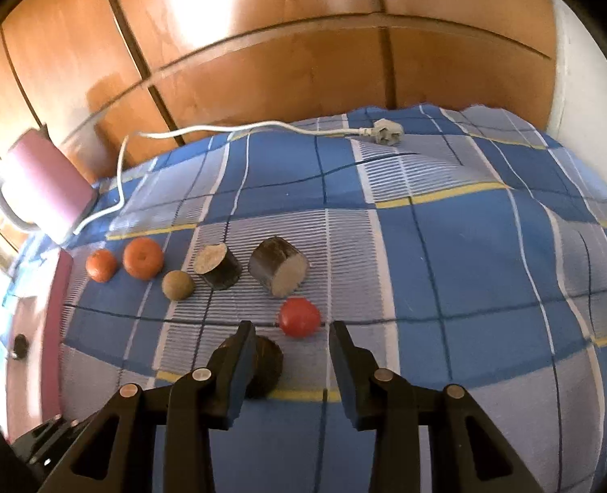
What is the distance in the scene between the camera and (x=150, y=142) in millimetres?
401

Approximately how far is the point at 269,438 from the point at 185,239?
0.664ft

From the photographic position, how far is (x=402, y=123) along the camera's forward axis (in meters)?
0.309

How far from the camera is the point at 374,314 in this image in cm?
15.4

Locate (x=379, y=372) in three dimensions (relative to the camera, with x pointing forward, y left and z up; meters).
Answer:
(0.071, -0.026, -0.041)

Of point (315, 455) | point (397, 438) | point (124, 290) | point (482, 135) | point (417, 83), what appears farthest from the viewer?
point (417, 83)

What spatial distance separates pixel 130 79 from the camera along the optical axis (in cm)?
28.9

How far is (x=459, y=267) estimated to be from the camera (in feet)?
0.529

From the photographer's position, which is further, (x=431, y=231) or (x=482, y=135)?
(x=482, y=135)

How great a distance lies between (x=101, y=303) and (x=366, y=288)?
0.888ft

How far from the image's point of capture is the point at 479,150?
245mm

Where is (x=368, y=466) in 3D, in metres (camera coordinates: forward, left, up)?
(0.092, -0.037, -0.118)

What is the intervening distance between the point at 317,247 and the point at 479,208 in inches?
5.71

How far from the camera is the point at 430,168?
0.197 m

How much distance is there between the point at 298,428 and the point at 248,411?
0.033m

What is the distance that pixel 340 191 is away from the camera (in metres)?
0.235

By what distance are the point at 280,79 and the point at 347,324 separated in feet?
1.189

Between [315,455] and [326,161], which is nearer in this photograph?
[315,455]

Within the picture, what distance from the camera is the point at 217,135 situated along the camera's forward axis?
0.360 meters

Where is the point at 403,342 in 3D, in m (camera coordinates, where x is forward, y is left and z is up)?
(0.137, -0.063, -0.058)

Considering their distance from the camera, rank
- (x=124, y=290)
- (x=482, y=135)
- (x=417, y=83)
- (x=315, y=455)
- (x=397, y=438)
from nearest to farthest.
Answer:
(x=397, y=438) → (x=315, y=455) → (x=124, y=290) → (x=482, y=135) → (x=417, y=83)

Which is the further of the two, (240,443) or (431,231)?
(431,231)

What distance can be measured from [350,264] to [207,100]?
1.208 feet
